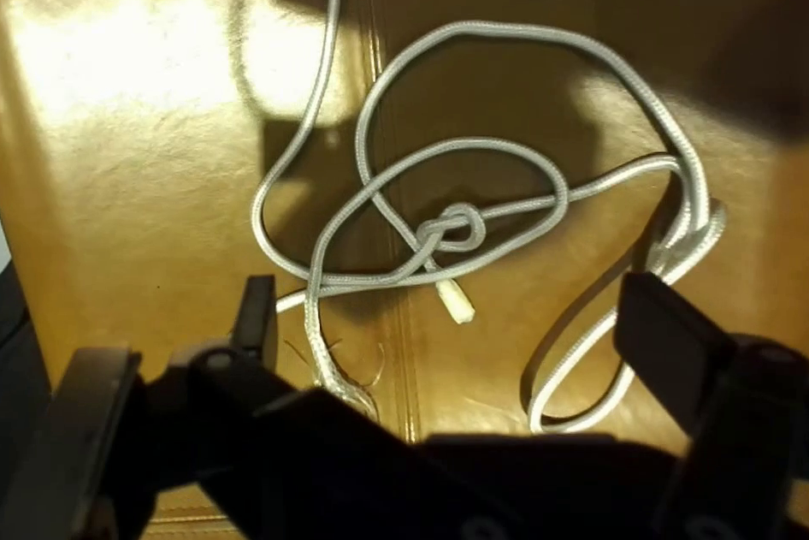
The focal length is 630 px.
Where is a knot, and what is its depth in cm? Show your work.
Position in the image: (461, 216)
Endpoints: (441, 213), (465, 251)
Span in pixels = √((465 - 441)² + (251 - 213)²) = 45 px
Physical span ≈ 2.4 cm
Depth = focal length × physical span / span in pixels = 630 × 2.4 / 45 = 33.6 cm
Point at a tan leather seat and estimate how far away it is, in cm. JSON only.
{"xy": [130, 32], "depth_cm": 30.9}
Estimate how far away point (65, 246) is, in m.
0.345
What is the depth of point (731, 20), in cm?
27.5
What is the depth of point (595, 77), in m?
0.291
